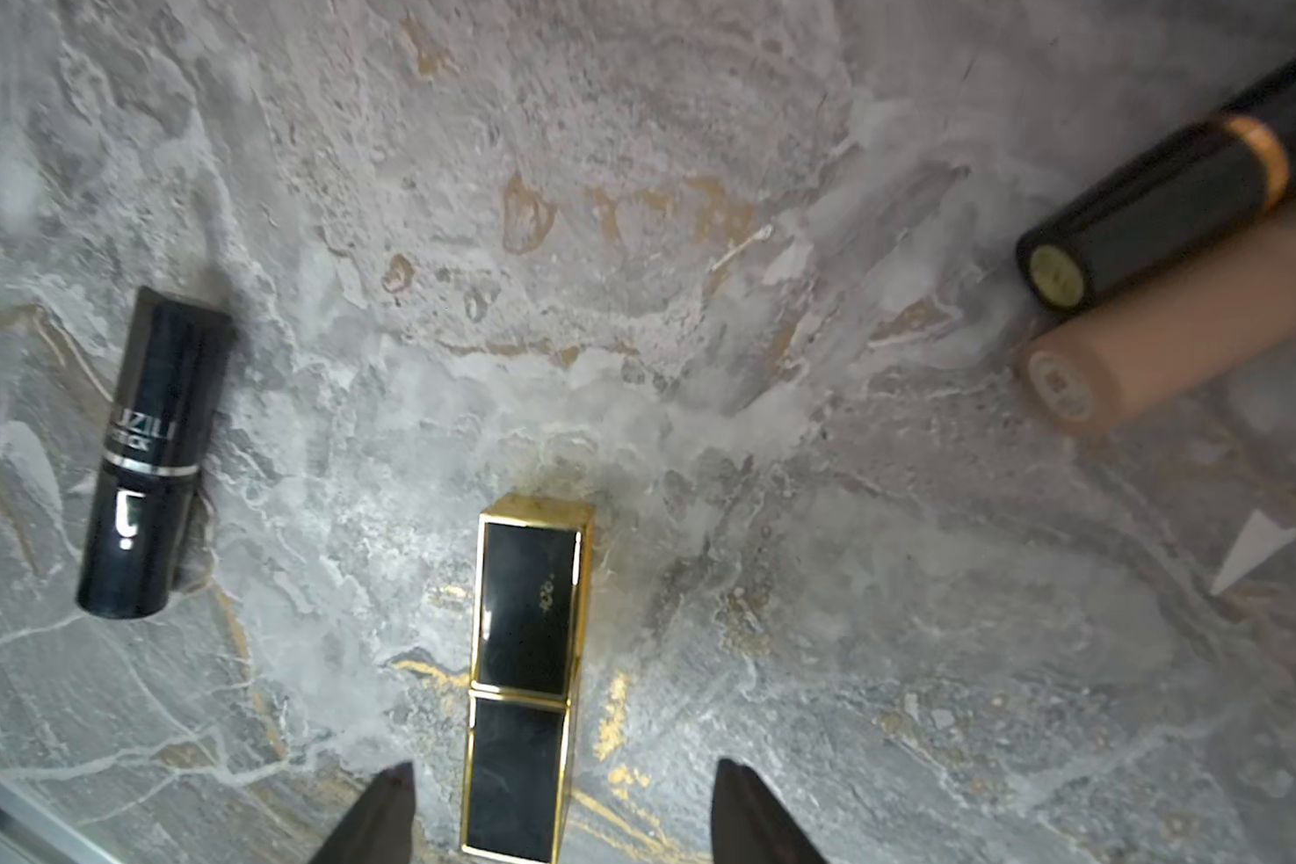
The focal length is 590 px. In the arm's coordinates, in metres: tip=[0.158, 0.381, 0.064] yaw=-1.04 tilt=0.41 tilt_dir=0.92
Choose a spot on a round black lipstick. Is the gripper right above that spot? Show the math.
Round black lipstick: pixel (152, 450)
Spot straight below the gripper: (626, 671)
Error right in the image ≈ -0.111 m
Error up in the image ≈ 0.050 m
Image right, in the arm's axes = (cos(yaw), sin(yaw)) = (cos(-1.04), sin(-1.04)) = (0.506, -0.862)
Image up, in the arm's axes = (-sin(yaw), cos(yaw)) = (0.862, 0.506)
Move = error right * image right + error up * image up = -0.111 * (0.506, -0.862) + 0.050 * (0.862, 0.506) = (-0.013, 0.121) m
Goal = tip + move = (0.158, 0.381) + (-0.013, 0.121) = (0.145, 0.502) m
Distance to move = sqrt((-0.013)^2 + 0.121^2) = 0.122 m
Lined up (within 0.02 m)? 0.122 >= 0.02, so no
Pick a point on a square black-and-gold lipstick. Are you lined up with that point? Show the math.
Square black-and-gold lipstick: pixel (532, 678)
Spot straight below the gripper: (626, 671)
Error right in the image ≈ -0.018 m
Error up in the image ≈ 0.006 m
Image right, in the arm's axes = (cos(yaw), sin(yaw)) = (cos(-1.04), sin(-1.04)) = (0.506, -0.862)
Image up, in the arm's axes = (-sin(yaw), cos(yaw)) = (0.862, 0.506)
Move = error right * image right + error up * image up = -0.018 * (0.506, -0.862) + 0.006 * (0.862, 0.506) = (-0.004, 0.019) m
Goal = tip + move = (0.158, 0.381) + (-0.004, 0.019) = (0.154, 0.400) m
Distance to move = sqrt((-0.004)^2 + 0.019^2) = 0.019 m
Lined up (within 0.02 m)? 0.019 < 0.02, so yes
